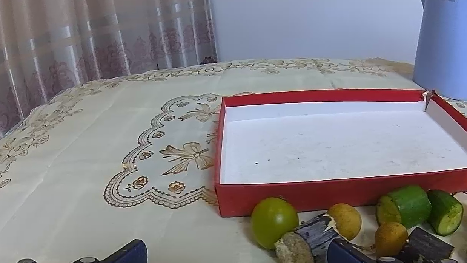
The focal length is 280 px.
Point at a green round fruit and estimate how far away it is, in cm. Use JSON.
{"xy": [274, 217], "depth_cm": 18.7}
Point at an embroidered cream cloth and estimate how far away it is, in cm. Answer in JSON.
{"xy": [111, 164], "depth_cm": 31.4}
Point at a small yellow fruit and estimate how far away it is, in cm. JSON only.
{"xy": [348, 220], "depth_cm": 18.4}
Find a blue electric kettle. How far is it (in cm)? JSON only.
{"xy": [448, 67], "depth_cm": 40.1}
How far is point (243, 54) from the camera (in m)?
1.276
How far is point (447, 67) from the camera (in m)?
0.403
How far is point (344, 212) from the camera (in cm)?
18.8
